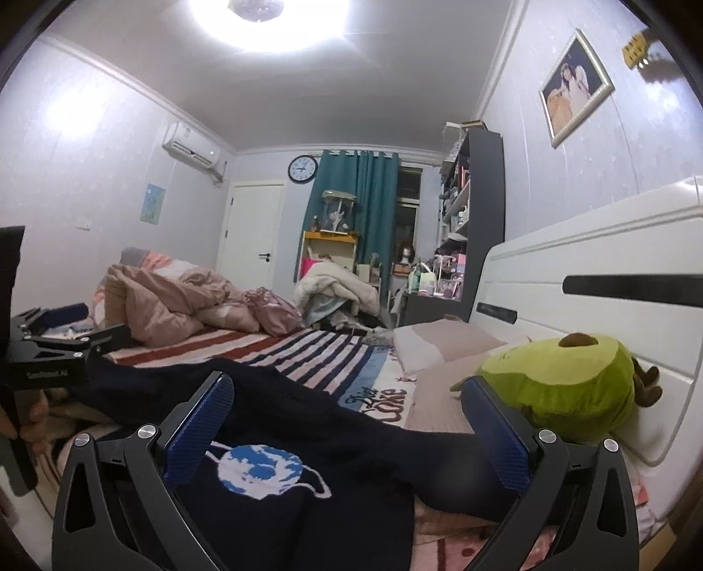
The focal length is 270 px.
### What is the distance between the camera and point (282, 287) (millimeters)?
roughly 3421 millimeters

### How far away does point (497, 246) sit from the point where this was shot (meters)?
roughly 1.295 meters

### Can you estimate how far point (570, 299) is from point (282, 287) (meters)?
roughly 3.201 meters

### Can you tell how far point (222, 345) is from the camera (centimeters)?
roughly 100.6 centimeters

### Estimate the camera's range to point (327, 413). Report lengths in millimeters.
roughly 503 millimeters

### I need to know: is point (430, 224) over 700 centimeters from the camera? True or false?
false

